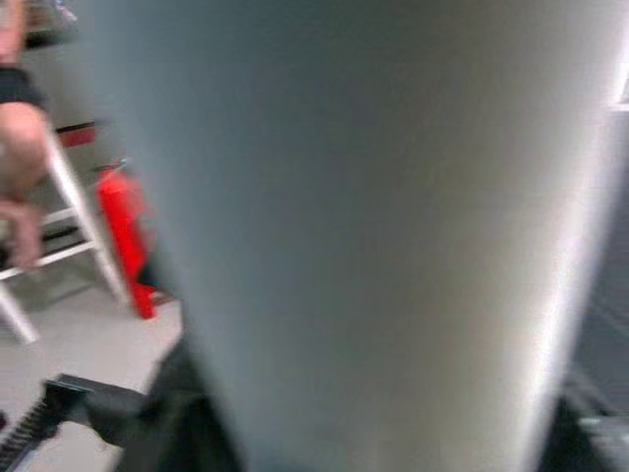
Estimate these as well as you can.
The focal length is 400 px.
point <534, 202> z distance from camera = 1.9 in.
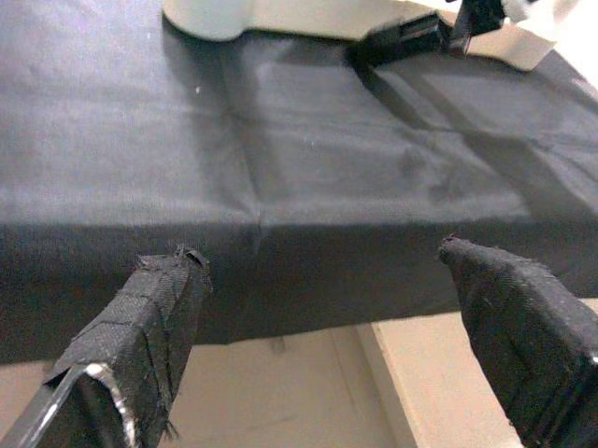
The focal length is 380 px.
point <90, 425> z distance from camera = 2.3 in.
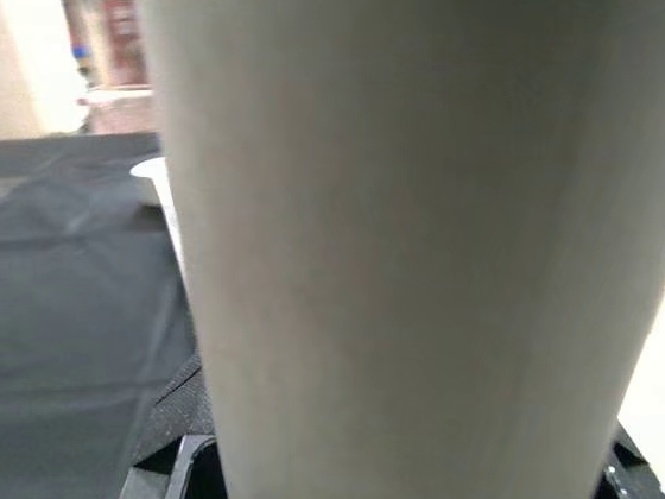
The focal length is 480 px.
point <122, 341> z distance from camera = 12.6 in.
